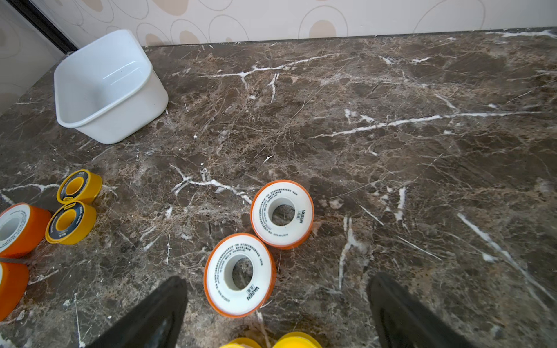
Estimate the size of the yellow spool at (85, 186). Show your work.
True size ~ 6.1 cm
Edge pixels: (60, 186), (101, 186)
Size in the image = 101 - 60 = 41 px
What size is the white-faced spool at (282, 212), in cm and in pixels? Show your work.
True size ~ 7.1 cm
Edge pixels: (275, 246), (289, 180)
Size in the image = sqrt((289 - 275)**2 + (246 - 180)**2) = 67 px
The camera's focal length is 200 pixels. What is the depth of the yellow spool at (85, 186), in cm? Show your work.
Distance = focal length * true size / size in the image = 200 * 6.1 / 41 = 29.8 cm
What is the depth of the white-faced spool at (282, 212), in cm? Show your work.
Distance = focal length * true size / size in the image = 200 * 7.1 / 67 = 21.2 cm
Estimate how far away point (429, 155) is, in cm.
24.0
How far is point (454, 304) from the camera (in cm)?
17.5
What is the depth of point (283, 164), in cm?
27.2
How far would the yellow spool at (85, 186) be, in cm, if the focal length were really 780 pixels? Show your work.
Distance = focal length * true size / size in the image = 780 * 6.1 / 41 = 116.0 cm
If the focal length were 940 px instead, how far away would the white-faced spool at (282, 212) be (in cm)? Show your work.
Distance = focal length * true size / size in the image = 940 * 7.1 / 67 = 99.6 cm
